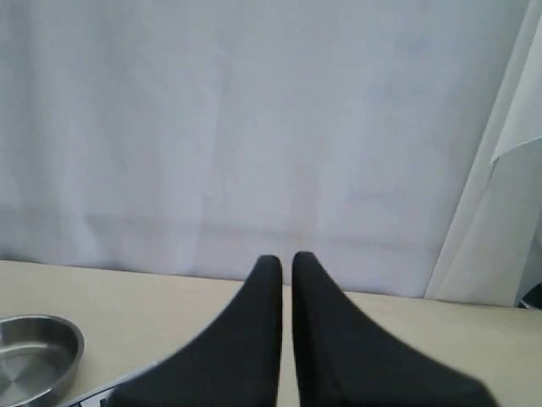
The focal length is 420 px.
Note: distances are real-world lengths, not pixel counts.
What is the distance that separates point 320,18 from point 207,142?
0.930 feet

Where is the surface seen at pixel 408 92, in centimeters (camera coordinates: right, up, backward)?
(23.6, 16.0, -71.6)

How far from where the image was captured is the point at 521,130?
670 mm

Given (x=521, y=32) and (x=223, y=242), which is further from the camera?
(x=223, y=242)

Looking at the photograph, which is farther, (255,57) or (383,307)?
(383,307)

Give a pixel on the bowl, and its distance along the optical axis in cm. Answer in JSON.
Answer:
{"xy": [33, 353], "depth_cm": 61.5}

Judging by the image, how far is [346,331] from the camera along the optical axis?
0.074 meters

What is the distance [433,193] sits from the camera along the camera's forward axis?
0.782m

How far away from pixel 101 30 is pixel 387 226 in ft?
2.014

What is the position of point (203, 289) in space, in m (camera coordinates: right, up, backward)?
(-0.130, -0.200, -0.817)

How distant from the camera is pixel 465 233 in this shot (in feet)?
2.635

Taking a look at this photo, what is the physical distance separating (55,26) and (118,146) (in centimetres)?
21.4

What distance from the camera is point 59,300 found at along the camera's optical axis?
2.434 feet

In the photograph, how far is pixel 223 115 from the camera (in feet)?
2.413

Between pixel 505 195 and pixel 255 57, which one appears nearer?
pixel 255 57

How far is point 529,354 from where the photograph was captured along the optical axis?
0.731 m

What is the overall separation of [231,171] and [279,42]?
0.792 ft

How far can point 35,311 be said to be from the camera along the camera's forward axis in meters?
0.709
